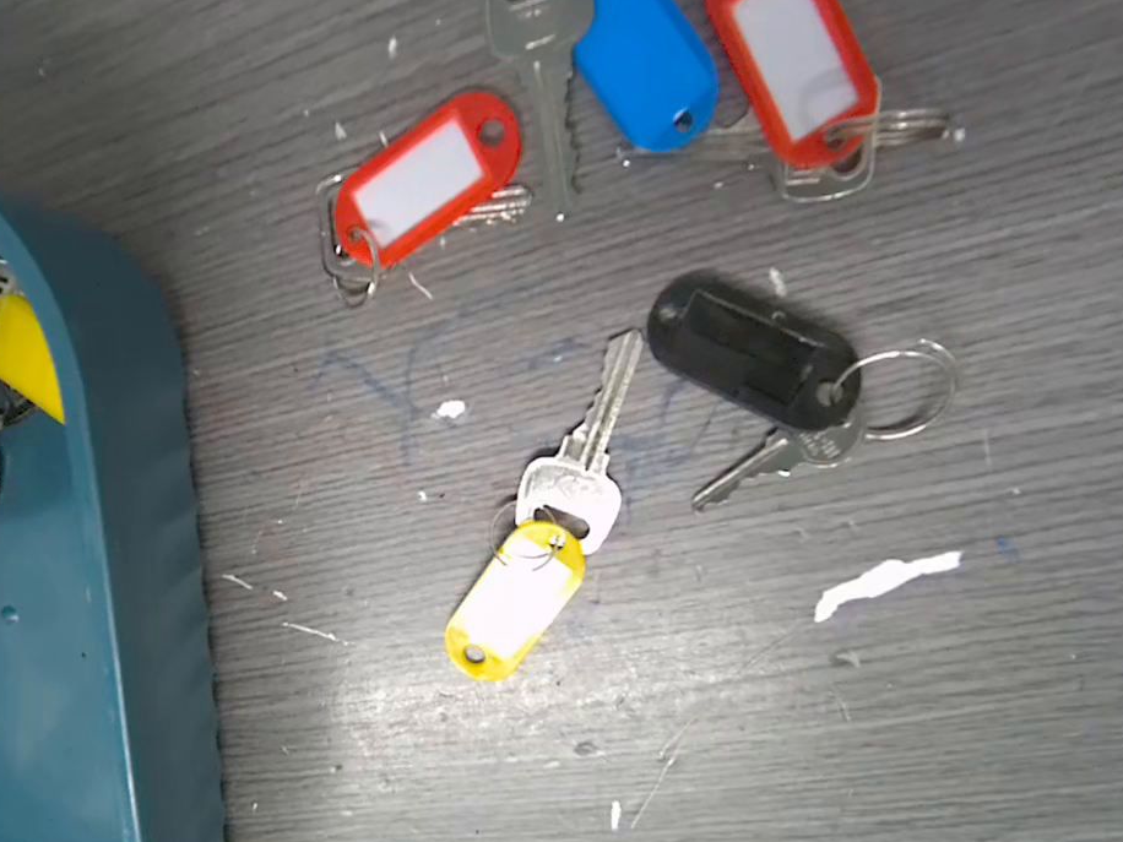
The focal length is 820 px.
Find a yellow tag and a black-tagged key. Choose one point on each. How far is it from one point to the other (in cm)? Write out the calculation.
Yellow tag: at (527, 584), depth ≈ 21.6 cm
Black-tagged key: at (757, 353), depth ≈ 18.9 cm
Offset across the image ≈ 7.1 cm
Depth offset = 21.6 − 18.9 = 2.7 cm
Distance = √(offset across the image² + depth offset²) = √(7.1² + 2.7²) = 7.6 cm
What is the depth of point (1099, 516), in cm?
18.3
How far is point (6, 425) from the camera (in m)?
0.24
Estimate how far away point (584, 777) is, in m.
0.23
